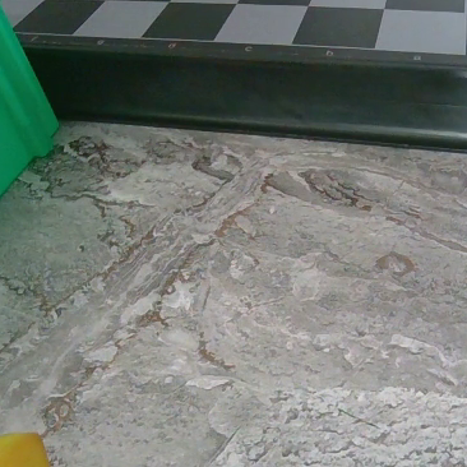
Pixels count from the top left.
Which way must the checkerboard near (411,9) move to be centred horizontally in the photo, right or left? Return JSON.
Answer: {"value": "left"}
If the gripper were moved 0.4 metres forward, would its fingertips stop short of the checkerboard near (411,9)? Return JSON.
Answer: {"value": false}
